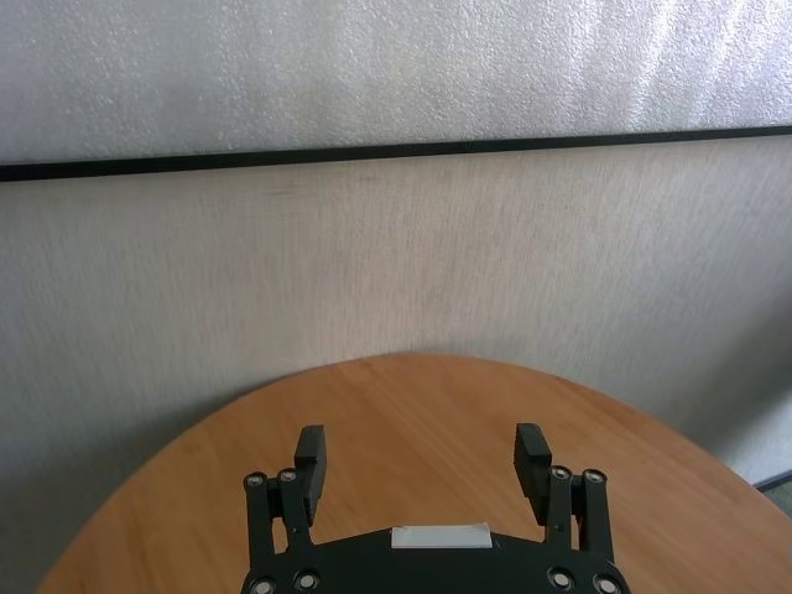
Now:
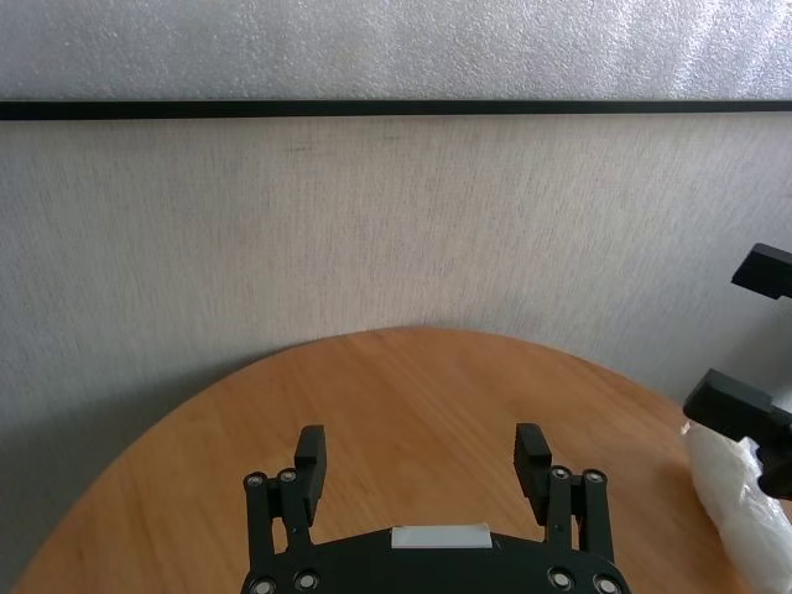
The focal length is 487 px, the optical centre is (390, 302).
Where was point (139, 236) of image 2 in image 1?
[135, 279]
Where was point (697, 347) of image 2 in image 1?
[682, 362]
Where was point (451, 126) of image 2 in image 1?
[423, 166]
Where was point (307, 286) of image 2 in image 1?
[295, 319]
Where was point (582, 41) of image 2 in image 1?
[538, 85]
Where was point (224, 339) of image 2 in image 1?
[218, 373]
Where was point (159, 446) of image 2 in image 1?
[156, 477]
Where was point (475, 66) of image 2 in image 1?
[441, 111]
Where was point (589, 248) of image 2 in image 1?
[565, 271]
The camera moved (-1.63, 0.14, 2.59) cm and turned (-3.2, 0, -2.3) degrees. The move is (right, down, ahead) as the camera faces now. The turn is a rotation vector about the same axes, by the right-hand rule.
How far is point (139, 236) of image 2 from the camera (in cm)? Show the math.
In image 1: (135, 279)
Lens distortion: small
With the camera's turn undone = (135, 279) rotated by (3.2, 0, 2.3) degrees = (135, 241)
Parallax in y = 241 − 236 = 5 px, too small to triangulate
Depth ≈ 39.4 cm
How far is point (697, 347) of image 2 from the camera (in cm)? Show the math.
In image 1: (682, 362)
Lens distortion: small
With the camera's turn undone = (682, 362) rotated by (3.2, 0, 2.3) degrees = (678, 346)
Parallax in x = 678 − 697 = -19 px
Pixels from centre = 678 − 390 = 288 px
Depth = (focal length × move right − pixels from centre × move ahead) ÷ parallax = (487 × (-1.63) − 288 × 2.59) ÷ (-19) = (-793.81 − 745.92) ÷ (-19) = -1539.73 ÷ (-19) = 81.0 cm
